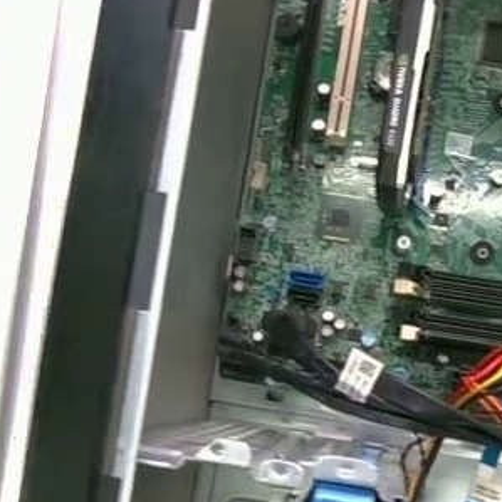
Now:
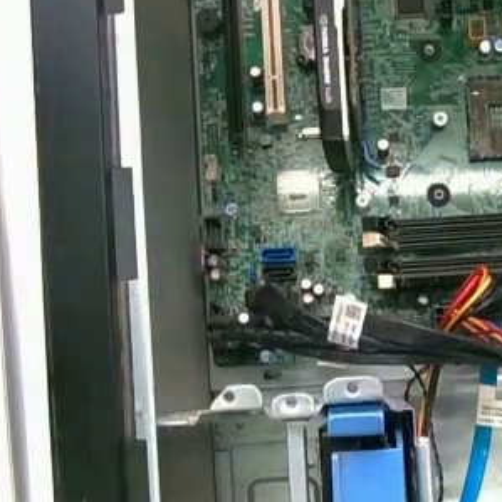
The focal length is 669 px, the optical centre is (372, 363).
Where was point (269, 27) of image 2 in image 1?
[348, 46]
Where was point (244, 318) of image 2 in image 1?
[258, 336]
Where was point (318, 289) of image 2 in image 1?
[339, 323]
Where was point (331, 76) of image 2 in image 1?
[399, 119]
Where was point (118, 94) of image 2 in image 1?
[170, 114]
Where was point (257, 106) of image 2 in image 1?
[318, 124]
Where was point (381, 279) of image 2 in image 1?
[405, 330]
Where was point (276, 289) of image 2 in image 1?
[295, 319]
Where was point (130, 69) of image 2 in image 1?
[188, 91]
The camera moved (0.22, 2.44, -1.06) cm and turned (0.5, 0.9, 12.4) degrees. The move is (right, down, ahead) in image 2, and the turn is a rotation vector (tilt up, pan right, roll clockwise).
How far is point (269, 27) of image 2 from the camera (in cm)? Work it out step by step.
Same point in image 1: (348, 46)
Lens distortion: small
Without the rotation = (348, 46) rotated by (-0.5, -0.9, -12.4) degrees = (271, 66)
Disparity in y = 66 - 27 = 39 px
Pixels from centre = 66 - 363 = -297 px
Depth = (focal length * move down - pixels from centre * move ahead) / disparity = (669 * 2.44 - (-297) * (-1.06)) / 39 = (1632.36 - 314.82) / 39 = 1317.54 / 39 = 33.8 cm
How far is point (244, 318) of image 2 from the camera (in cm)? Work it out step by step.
Same point in image 1: (258, 336)
Lens distortion: small
Without the rotation = (258, 336) rotated by (-0.5, -0.9, -12.4) degrees = (245, 368)
Disparity in y = 368 - 318 = 50 px
Pixels from centre = 368 - 363 = 5 px
Depth = (focal length * move down - pixels from centre * move ahead) / disparity = (669 * 2.44 - 5 * (-1.06)) / 50 = (1632.36 - (-5.3)) / 50 = 1637.66 / 50 = 32.8 cm
